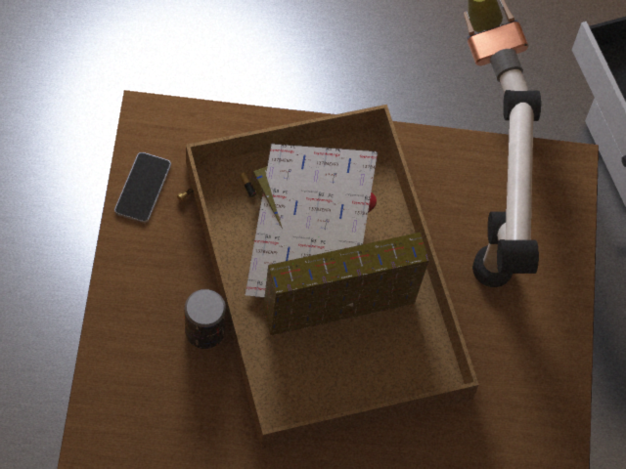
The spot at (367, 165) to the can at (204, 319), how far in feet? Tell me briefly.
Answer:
Straight line: 1.4 ft.
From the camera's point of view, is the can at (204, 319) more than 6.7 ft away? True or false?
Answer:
True
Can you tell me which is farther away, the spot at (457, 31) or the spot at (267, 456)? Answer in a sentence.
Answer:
It would be the spot at (457, 31).
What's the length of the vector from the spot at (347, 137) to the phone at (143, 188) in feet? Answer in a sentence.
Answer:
They're about 1.4 ft apart.
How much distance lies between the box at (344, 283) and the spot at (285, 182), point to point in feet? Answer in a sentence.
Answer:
It's about 1.0 ft.
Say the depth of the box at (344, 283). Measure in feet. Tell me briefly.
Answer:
Looks like 9.9 ft.
